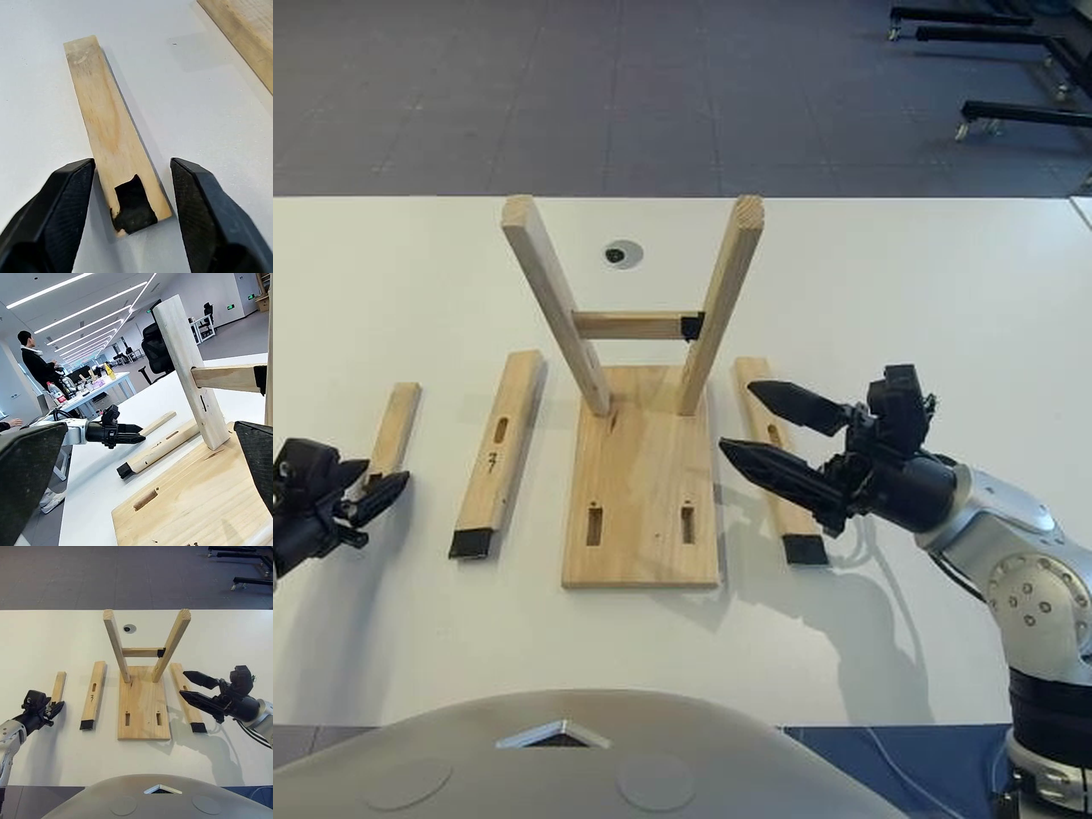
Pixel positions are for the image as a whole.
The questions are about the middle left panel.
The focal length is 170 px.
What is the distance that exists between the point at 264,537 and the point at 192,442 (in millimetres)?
197

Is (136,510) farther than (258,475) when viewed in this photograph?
Yes

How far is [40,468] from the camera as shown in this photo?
75mm

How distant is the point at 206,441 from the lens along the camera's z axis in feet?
0.874

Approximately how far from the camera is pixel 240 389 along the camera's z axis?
17.4 cm

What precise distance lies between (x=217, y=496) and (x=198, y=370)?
0.516 ft

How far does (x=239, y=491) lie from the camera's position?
188mm

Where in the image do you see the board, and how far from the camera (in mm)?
(185,500), 214 mm

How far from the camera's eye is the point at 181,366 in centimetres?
23.4

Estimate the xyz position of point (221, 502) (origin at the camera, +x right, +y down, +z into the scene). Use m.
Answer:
(0.097, 0.106, 0.188)

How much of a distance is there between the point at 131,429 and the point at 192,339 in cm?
27.7

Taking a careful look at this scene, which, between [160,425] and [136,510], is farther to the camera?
[160,425]

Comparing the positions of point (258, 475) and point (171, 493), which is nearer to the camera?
point (258, 475)

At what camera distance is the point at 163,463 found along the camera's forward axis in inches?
12.83

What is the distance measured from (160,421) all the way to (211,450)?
0.211 metres

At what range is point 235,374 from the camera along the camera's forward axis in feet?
0.567

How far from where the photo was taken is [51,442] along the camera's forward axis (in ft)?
0.270

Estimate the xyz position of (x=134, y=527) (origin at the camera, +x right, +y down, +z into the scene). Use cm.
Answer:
(-0.3, 15.3, 21.9)
